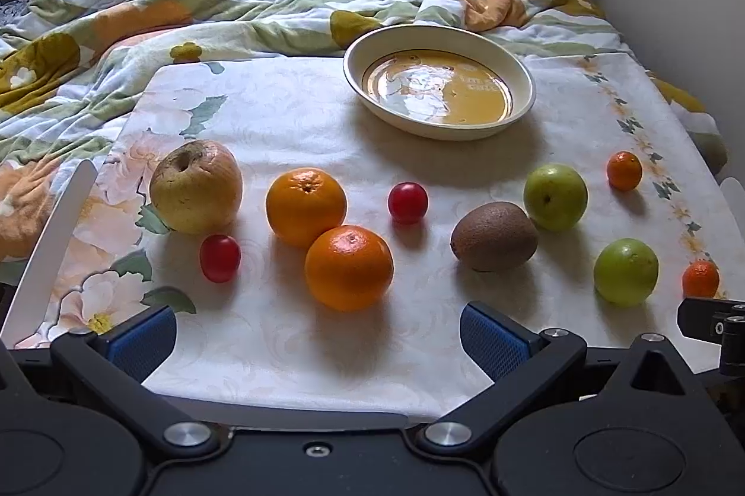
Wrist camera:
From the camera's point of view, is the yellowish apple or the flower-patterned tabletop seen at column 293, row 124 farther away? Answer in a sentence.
As for the flower-patterned tabletop and the yellowish apple, the farther away is the flower-patterned tabletop.
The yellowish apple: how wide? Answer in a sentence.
Measured across, the yellowish apple comes to 0.069 metres.
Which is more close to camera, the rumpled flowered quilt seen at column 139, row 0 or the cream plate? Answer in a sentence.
Comparing the rumpled flowered quilt and the cream plate, the smaller distance from the camera belongs to the cream plate.
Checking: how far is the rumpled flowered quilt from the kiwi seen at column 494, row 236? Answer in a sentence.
The segment joining the rumpled flowered quilt and the kiwi has a length of 0.956 metres.
